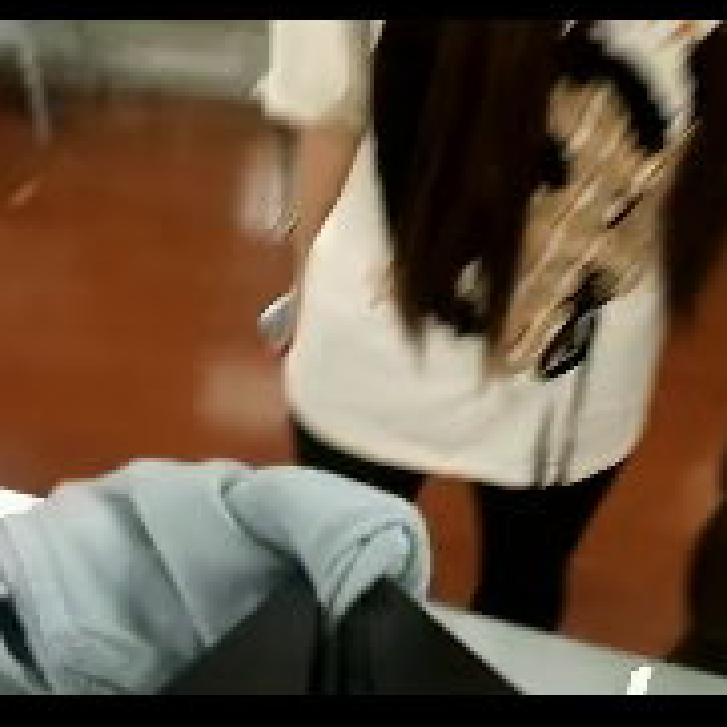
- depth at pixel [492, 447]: 90.9 centimetres
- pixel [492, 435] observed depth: 89.8 centimetres
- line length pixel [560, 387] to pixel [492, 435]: 8.5 centimetres
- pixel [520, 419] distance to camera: 88.2 centimetres
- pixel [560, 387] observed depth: 85.5 centimetres
